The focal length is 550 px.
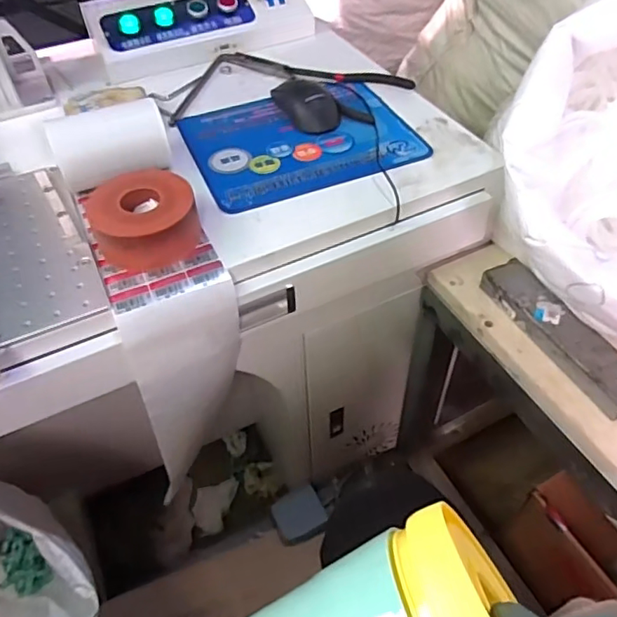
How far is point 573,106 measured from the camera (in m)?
0.587

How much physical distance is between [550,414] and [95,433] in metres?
0.759

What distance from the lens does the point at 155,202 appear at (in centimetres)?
52.5

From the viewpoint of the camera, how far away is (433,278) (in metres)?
0.662

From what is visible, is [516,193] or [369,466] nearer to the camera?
[516,193]

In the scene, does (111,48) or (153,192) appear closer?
(153,192)

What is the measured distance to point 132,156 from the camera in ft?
1.898

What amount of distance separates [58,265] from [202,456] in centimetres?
71.1

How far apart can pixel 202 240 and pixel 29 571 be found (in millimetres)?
588

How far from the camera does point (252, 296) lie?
53.4cm

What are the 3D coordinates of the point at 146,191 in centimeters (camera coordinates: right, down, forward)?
(-15.4, -11.1, 52.0)

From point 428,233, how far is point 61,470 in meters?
0.739

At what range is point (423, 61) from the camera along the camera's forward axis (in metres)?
1.089

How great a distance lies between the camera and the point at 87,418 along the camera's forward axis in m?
0.959

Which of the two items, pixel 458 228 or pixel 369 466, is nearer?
pixel 458 228

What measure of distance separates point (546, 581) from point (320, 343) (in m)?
0.497

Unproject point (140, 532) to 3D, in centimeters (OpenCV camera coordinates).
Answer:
(-31.2, 41.7, 101.4)

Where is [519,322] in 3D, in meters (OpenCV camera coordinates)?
(0.233, 0.015, 0.604)

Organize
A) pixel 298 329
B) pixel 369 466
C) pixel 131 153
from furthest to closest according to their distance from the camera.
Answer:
1. pixel 369 466
2. pixel 298 329
3. pixel 131 153

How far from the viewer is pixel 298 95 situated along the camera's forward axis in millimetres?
670

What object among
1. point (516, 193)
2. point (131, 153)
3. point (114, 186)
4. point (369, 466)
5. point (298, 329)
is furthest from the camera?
point (369, 466)

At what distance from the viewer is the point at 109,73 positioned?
0.758 meters

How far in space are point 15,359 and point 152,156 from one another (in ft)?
0.832
